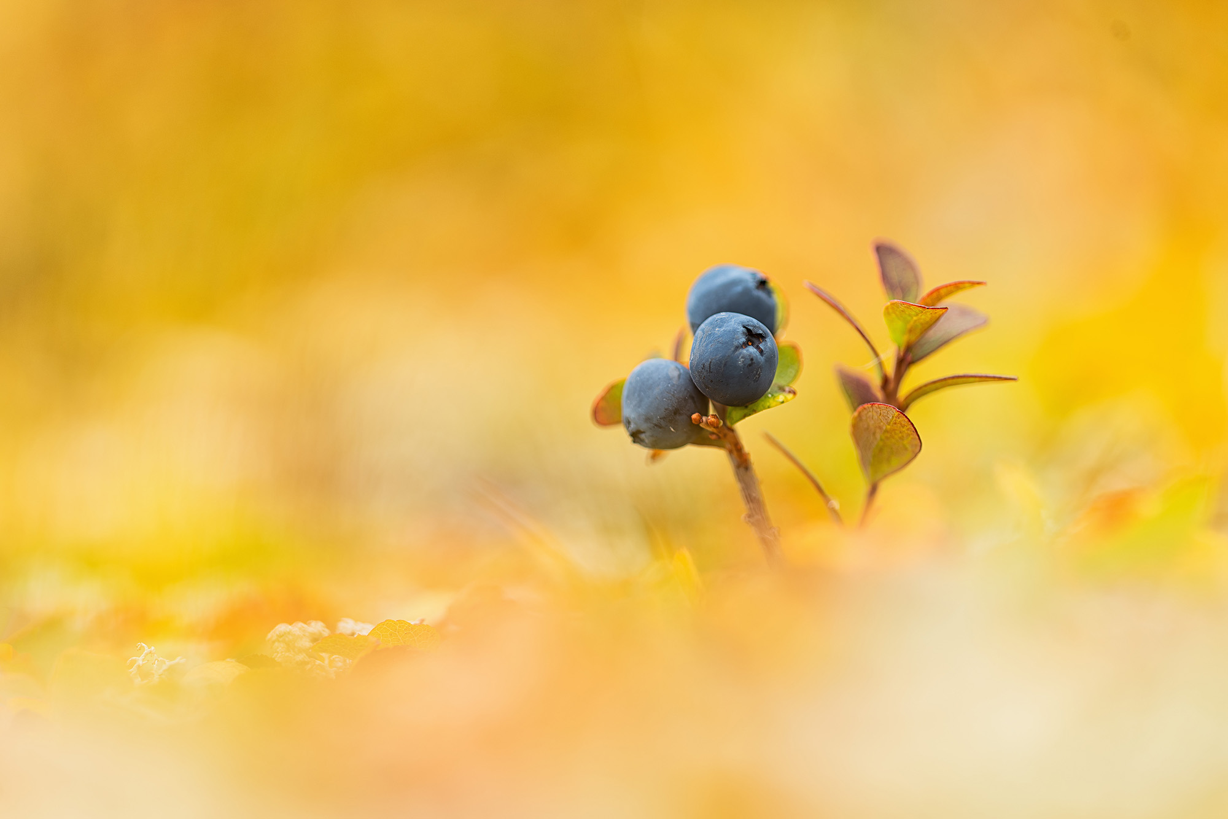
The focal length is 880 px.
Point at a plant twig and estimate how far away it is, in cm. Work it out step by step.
Location: (744, 484)
Edges: (712, 415), (781, 562)
Span in pixels = √((781 − 712)² + (562 − 415)²) = 162 px
Physical span ≈ 1.6 cm
Depth = focal length × physical span / span in pixels = 880 × 1.6 / 162 = 8.7 cm
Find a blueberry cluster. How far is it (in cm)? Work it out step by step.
Location: (713, 360)
Edges: (640, 443), (767, 281)
Span in pixels = √((767 − 640)² + (443 − 281)²) = 206 px
Physical span ≈ 1.9 cm
Depth = focal length × physical span / span in pixels = 880 × 1.9 / 206 = 8.1 cm
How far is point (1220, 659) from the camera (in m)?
0.07
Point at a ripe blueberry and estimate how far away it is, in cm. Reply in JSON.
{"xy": [733, 358], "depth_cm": 7.7}
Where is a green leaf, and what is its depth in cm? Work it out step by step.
Location: (948, 383)
Edges: (900, 399), (1013, 376)
Span in pixels = √((1013 − 900)² + (399 − 376)²) = 115 px
Physical span ≈ 1.1 cm
Depth = focal length × physical span / span in pixels = 880 × 1.1 / 115 = 8.4 cm
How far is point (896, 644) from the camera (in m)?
0.08
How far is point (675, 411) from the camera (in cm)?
8.1
